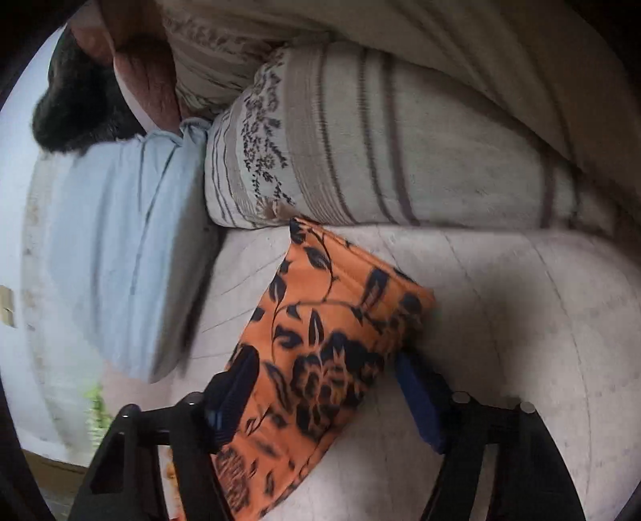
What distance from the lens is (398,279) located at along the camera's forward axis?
0.111 m

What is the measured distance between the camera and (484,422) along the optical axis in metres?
0.053

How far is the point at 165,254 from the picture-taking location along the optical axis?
9.18 inches

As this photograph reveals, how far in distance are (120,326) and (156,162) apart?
0.222 metres

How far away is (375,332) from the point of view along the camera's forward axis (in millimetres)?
113

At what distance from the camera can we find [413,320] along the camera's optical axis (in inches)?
4.06

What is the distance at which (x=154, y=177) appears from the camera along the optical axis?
0.750ft

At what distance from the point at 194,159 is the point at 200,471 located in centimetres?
28.3

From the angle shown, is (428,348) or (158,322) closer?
(428,348)

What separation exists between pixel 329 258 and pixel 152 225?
231mm

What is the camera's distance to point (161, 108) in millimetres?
234

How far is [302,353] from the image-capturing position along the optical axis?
134mm

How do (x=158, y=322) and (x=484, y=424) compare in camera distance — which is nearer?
(x=484, y=424)

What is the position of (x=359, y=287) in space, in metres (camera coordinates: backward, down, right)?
(-0.121, 0.004, 0.017)

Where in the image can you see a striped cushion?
[360, 140]

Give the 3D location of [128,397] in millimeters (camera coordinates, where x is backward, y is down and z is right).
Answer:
(-403, 286, -476)

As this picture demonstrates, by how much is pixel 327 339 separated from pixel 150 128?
1.287 feet

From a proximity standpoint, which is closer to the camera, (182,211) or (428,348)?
(428,348)
